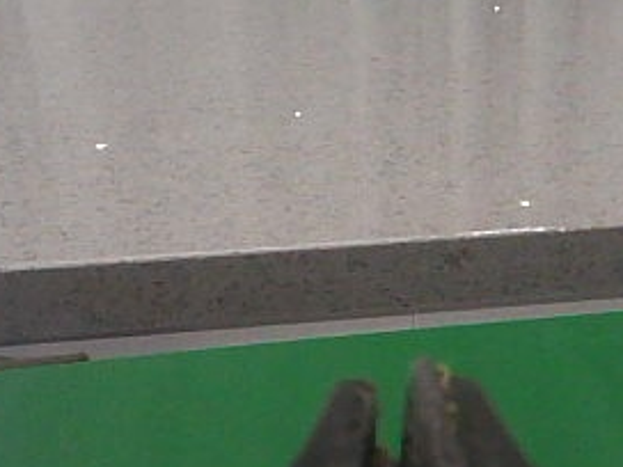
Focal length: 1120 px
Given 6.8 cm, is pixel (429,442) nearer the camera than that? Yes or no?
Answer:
no
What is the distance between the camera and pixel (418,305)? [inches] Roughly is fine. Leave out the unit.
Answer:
23
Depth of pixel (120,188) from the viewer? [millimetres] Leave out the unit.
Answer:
633
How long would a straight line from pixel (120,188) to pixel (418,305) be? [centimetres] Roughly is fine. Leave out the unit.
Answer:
18
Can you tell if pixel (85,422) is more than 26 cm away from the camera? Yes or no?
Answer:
yes
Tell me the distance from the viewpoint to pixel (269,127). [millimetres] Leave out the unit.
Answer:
717
